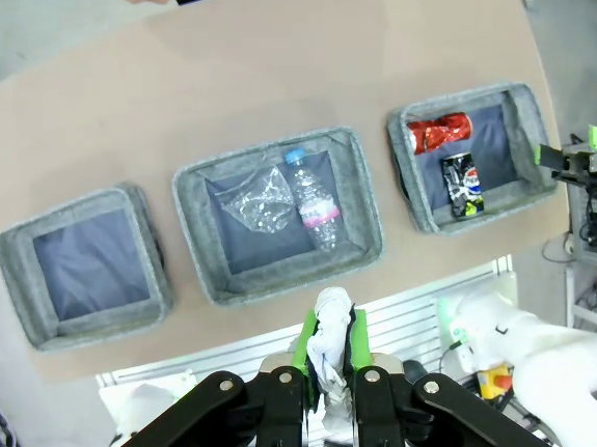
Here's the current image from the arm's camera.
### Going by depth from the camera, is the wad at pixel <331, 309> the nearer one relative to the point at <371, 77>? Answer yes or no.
yes

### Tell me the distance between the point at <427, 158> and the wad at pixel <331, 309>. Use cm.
My estimate is 55.6 cm.

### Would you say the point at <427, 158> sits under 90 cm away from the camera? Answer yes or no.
yes

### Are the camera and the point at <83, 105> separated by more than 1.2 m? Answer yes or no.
no

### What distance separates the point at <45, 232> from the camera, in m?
The depth is 0.567 m.

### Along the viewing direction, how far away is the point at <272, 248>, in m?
Looks like 0.625 m.

